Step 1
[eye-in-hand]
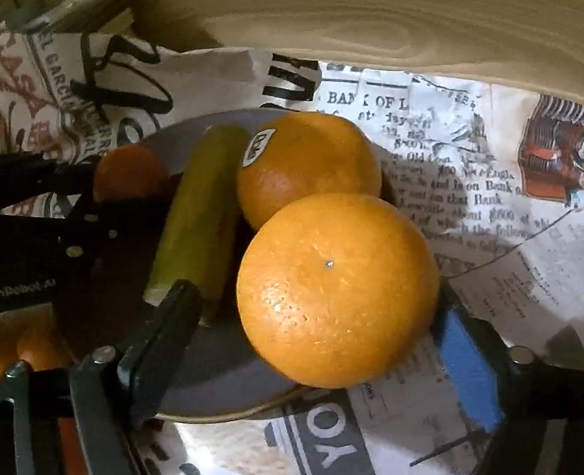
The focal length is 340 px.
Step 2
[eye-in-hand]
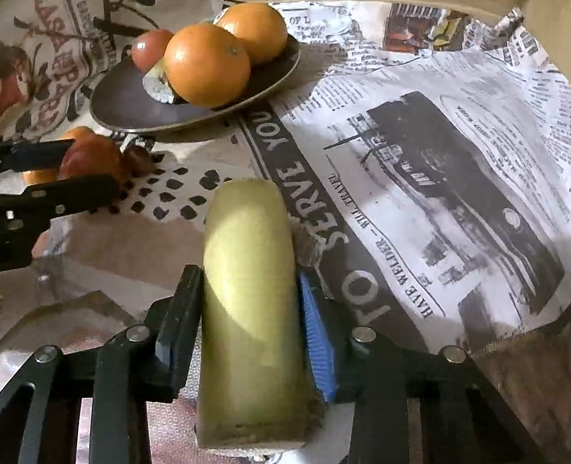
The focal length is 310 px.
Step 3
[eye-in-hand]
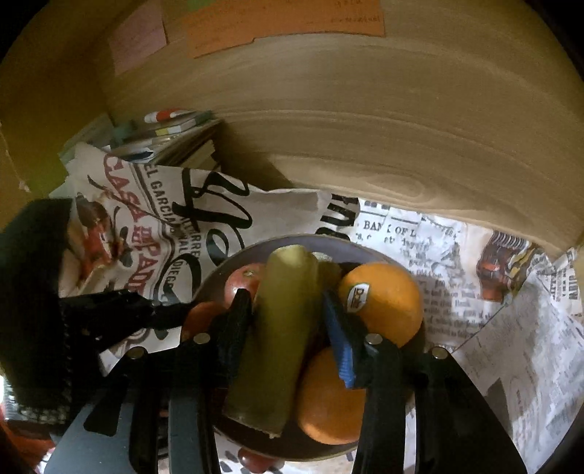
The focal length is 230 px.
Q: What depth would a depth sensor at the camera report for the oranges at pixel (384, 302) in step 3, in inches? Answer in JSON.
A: {"answer_in": 4.8}
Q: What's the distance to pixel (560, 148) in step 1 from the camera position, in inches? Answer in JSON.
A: {"answer_in": 7.1}
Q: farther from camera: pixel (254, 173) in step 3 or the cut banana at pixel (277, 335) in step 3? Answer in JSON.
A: {"answer": "pixel (254, 173) in step 3"}
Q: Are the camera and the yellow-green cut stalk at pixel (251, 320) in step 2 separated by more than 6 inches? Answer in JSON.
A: {"answer": false}
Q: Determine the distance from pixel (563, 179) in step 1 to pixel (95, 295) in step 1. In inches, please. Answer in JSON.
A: {"answer_in": 11.6}
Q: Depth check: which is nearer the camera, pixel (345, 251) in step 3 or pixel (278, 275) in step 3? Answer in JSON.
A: {"answer": "pixel (278, 275) in step 3"}
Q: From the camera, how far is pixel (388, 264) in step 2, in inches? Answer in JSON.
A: {"answer_in": 5.3}
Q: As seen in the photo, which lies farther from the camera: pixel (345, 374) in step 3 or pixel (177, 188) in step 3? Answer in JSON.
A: {"answer": "pixel (177, 188) in step 3"}
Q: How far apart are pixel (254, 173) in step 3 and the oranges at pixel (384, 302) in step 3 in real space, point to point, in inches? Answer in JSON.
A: {"answer_in": 8.7}
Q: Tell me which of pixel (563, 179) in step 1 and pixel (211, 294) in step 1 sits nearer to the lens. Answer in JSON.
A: {"answer": "pixel (211, 294) in step 1"}
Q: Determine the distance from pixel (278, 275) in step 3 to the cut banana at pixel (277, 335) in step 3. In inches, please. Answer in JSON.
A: {"answer_in": 1.4}
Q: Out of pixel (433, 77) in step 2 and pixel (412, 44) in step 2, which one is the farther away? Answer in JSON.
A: {"answer": "pixel (412, 44) in step 2"}
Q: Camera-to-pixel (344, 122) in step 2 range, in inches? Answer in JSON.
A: {"answer_in": 7.7}
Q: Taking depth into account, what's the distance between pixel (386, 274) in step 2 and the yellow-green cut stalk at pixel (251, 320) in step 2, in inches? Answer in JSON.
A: {"answer_in": 2.6}
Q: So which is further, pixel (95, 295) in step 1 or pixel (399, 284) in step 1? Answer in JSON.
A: {"answer": "pixel (95, 295) in step 1"}
